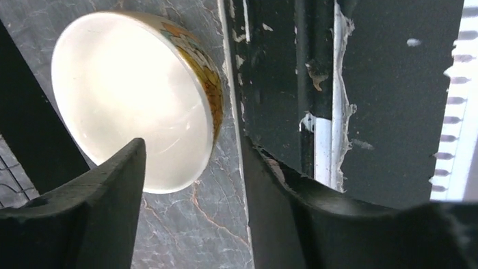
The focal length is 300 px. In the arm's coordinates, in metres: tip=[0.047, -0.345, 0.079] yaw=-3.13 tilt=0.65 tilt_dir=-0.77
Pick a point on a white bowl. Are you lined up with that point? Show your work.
White bowl: pixel (137, 82)
Where the gripper would land, going straight down: (213, 122)
Error right in the picture ≈ -0.072 m
Error up in the picture ≈ 0.004 m
Picture right, in the arm's axes = (cos(yaw), sin(yaw)) = (cos(-3.13), sin(-3.13)) = (-1.000, -0.012)
Picture up, in the arm's axes = (-sin(yaw), cos(yaw)) = (0.012, -1.000)
Move = error right · picture right + error up · picture up = -0.072 · (-1.000, -0.012) + 0.004 · (0.012, -1.000) = (0.072, -0.003) m
New position = tip + move = (0.047, -0.345) + (0.072, -0.003) = (0.119, -0.348) m
Length of the move = √(0.072² + (-0.003)²) = 0.072 m
Lined up (within 0.02 m)? 0.072 ≥ 0.02, so no
